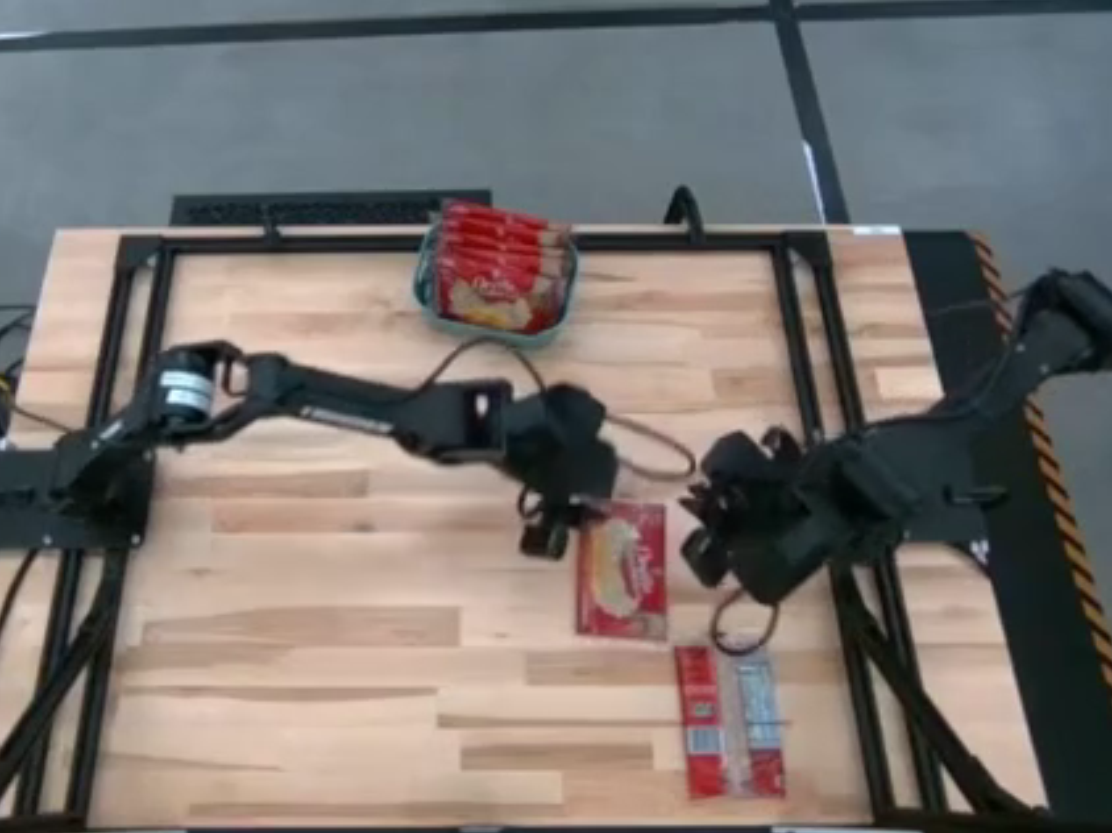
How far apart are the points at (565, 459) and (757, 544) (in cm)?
21.8
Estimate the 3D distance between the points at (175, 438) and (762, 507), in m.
0.537
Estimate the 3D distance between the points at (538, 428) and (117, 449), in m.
0.408
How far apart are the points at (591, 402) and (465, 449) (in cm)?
18.9
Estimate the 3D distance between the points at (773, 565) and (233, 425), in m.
0.473
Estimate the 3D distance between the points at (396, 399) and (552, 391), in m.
0.146
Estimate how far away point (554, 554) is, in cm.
86.4
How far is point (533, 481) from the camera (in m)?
0.872
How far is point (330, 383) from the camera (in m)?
0.750
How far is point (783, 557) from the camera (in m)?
0.689
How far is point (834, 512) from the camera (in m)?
0.709
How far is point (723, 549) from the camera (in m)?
0.809
